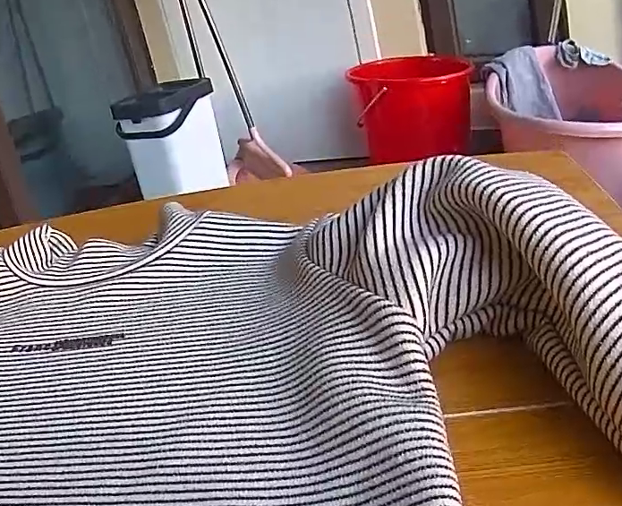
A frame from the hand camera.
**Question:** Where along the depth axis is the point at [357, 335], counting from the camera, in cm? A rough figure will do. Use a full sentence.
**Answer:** Measured from the camera, the point at [357, 335] is 26 centimetres away.

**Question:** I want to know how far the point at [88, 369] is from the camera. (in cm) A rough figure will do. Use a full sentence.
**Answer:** Seen from the camera, the point at [88, 369] lies at a depth of 28 centimetres.

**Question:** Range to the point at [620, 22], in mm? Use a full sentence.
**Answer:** The point at [620, 22] is at a depth of 1734 millimetres.

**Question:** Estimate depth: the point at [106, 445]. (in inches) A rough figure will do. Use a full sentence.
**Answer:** The point at [106, 445] lies at roughly 9 inches from the camera.

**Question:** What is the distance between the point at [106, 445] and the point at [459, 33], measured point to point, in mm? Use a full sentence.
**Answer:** The real-world distance between the point at [106, 445] and the point at [459, 33] is approximately 1879 millimetres.

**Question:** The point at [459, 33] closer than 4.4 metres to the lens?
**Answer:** Yep.

